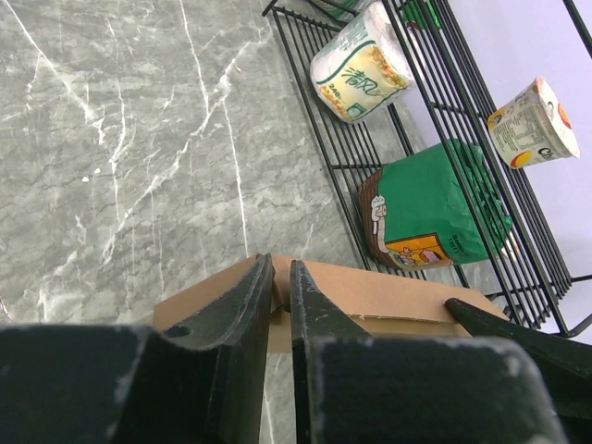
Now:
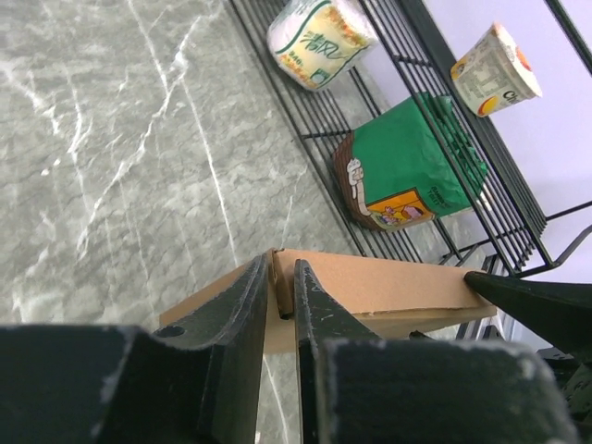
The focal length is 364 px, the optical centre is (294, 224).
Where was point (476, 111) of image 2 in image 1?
[509, 163]
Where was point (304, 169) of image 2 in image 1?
[329, 199]
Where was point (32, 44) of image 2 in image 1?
[93, 60]
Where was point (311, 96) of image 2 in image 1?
[345, 127]
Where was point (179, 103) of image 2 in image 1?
[218, 123]
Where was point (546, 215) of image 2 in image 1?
[572, 275]
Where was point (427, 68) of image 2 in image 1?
[463, 116]
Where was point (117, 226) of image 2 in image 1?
[142, 236]
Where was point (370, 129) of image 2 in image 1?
[399, 168]
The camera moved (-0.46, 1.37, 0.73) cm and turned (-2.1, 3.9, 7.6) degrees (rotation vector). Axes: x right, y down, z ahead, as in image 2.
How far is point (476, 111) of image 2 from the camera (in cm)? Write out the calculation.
Same point in image 1: (509, 163)
Lens distortion: small
Without the rotation = (509, 163) rotated by (2.1, -3.9, -7.6) degrees = (468, 126)
Shift in y = 126 - 111 = 15 px
Pixels from centre = 126 - 224 = -98 px
Depth = (focal length · move down - pixels from centre · move ahead) / shift = (364 · 1.37 - (-98) · 0.73) / 15 = (498.68 - (-71.54)) / 15 = 570.22 / 15 = 38.0 cm
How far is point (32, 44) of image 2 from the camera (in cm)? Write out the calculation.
Same point in image 1: (93, 60)
Lens distortion: small
Without the rotation = (93, 60) rotated by (2.1, -3.9, -7.6) degrees = (33, 68)
Shift in y = 68 - 44 = 24 px
Pixels from centre = 68 - 224 = -156 px
Depth = (focal length · move down - pixels from centre · move ahead) / shift = (364 · 1.37 - (-156) · 0.73) / 24 = (498.68 - (-113.88)) / 24 = 612.56 / 24 = 25.5 cm
